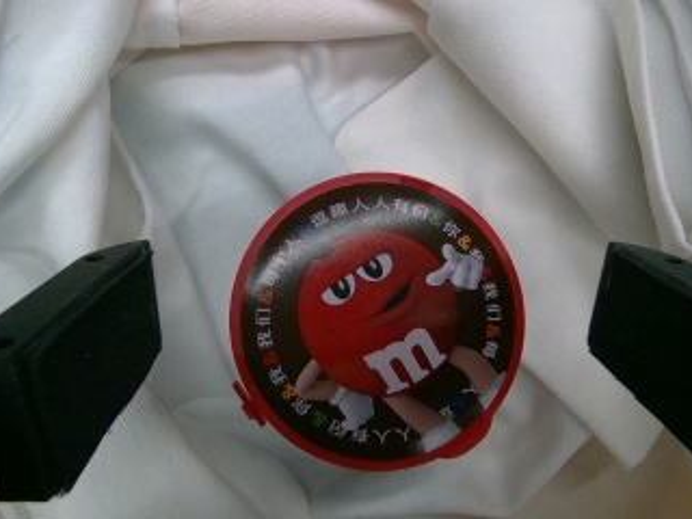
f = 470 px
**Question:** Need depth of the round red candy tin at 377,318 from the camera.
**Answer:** 9.8 centimeters

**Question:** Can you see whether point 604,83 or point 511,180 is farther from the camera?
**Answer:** point 511,180

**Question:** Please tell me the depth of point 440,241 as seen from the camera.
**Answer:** 10.2 centimeters

